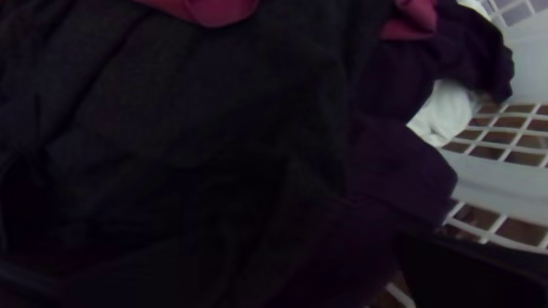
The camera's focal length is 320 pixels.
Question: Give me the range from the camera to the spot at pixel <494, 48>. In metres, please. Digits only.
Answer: 0.204

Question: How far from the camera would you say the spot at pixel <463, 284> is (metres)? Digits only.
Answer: 0.063

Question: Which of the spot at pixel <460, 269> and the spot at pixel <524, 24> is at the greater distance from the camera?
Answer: spot at pixel <524, 24>

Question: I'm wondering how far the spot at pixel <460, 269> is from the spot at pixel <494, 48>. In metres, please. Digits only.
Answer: 0.223

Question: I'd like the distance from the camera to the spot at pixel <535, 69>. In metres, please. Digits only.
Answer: 0.217

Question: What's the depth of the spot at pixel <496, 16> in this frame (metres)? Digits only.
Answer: 0.250

